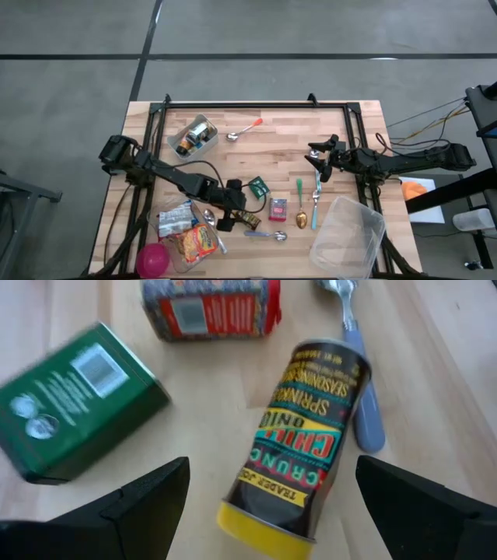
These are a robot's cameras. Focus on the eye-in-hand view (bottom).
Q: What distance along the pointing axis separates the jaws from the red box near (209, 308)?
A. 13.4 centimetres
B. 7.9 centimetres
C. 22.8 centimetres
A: B.
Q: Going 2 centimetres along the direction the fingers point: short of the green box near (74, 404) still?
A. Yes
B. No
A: A.
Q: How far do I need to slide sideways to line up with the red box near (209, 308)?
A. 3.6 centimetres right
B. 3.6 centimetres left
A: B.
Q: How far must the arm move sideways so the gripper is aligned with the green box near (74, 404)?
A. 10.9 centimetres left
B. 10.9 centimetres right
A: A.
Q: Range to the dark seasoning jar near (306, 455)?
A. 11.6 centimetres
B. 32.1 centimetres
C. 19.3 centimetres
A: A.
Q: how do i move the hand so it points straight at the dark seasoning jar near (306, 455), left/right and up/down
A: 1.6 centimetres right; 0.1 centimetres up
